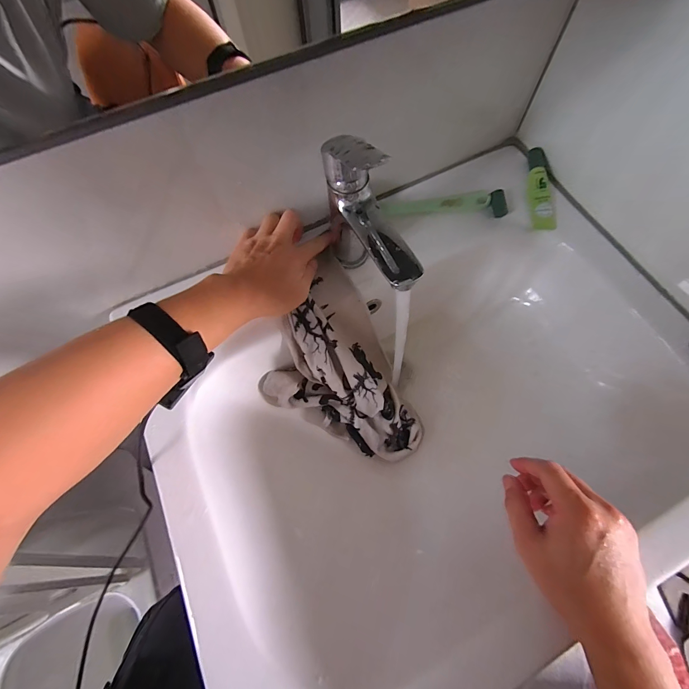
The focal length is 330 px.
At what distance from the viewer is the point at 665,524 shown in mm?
300

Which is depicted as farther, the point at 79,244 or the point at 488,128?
the point at 488,128

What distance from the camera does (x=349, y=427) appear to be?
46.1cm

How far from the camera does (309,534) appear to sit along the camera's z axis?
39.0 centimetres

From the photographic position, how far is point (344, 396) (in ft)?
1.412

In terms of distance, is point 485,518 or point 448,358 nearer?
point 485,518

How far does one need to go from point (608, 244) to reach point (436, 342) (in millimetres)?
248

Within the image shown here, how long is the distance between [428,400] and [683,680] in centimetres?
116.0

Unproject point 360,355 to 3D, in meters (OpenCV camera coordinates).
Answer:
(0.023, 0.015, 0.455)

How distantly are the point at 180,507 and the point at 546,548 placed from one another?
32.6cm

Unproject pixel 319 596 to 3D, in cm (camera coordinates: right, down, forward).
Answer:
(-2.6, 26.0, 33.9)

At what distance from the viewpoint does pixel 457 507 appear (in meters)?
0.413

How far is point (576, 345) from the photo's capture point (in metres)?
0.446

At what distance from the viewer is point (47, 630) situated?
0.639 meters

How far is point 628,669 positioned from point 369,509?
0.254 m

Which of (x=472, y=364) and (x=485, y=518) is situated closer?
(x=485, y=518)

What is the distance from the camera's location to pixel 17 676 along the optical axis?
1.983ft

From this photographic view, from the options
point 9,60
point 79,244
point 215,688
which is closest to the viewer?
point 215,688

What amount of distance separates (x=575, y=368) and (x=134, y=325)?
0.514 metres

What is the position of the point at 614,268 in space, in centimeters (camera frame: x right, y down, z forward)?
(34.2, -9.6, 41.4)

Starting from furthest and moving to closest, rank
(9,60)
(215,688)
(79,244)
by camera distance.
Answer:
1. (9,60)
2. (79,244)
3. (215,688)

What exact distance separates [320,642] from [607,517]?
27.2 cm

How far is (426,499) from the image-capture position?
420 millimetres
